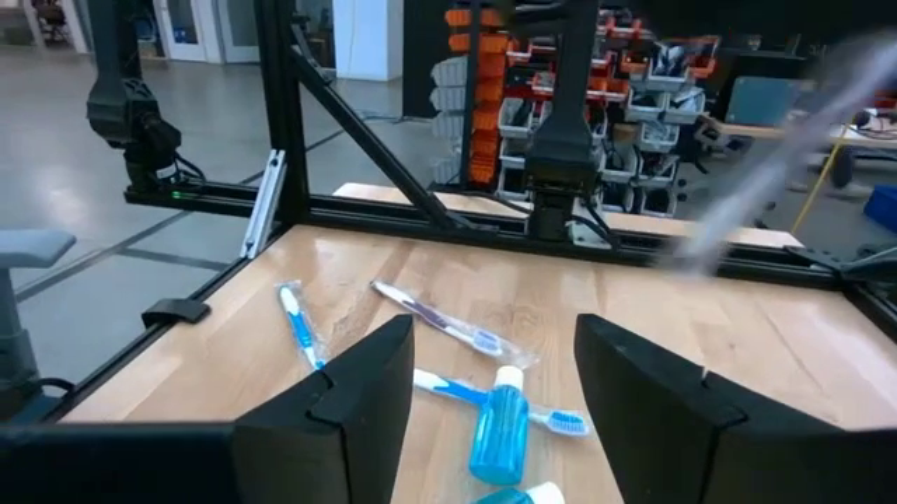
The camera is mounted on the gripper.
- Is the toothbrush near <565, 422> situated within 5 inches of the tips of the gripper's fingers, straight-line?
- Nope.
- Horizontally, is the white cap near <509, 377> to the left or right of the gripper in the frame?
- Right.
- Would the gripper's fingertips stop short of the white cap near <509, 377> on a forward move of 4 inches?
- Yep.
